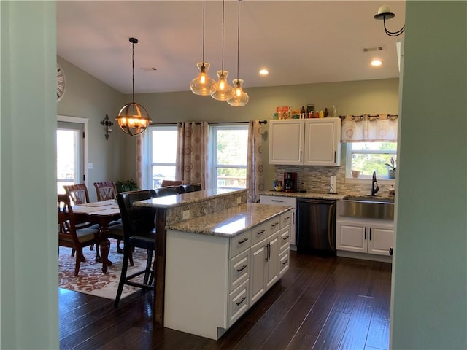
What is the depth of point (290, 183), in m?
5.695
